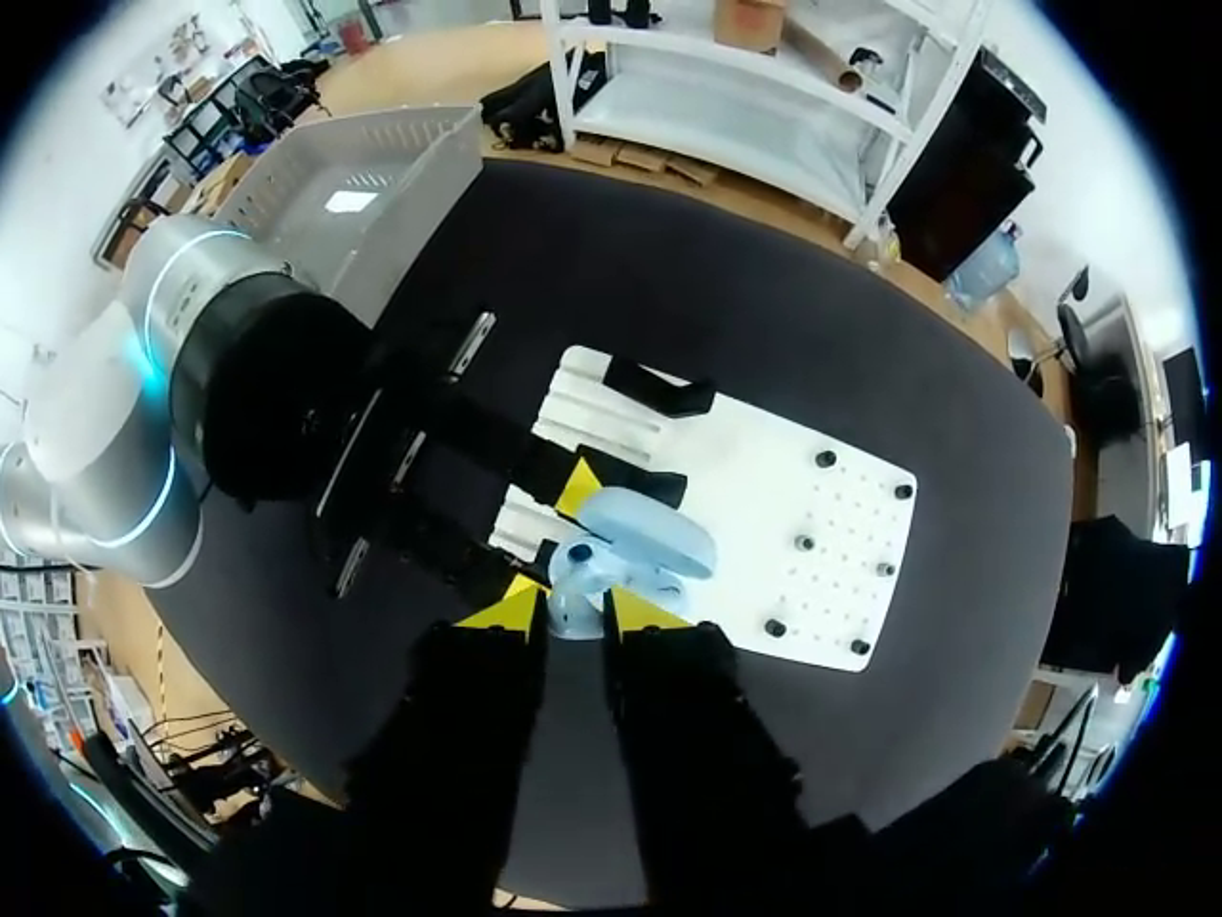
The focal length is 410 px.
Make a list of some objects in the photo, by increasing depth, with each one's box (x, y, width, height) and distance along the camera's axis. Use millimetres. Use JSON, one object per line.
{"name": "white pegboard", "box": [489, 348, 427, 323], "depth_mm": 244}
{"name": "gray plastic crate", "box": [214, 105, 267, 222], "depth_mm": 347}
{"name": "white metal shelf", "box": [575, 73, 290, 149], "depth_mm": 1058}

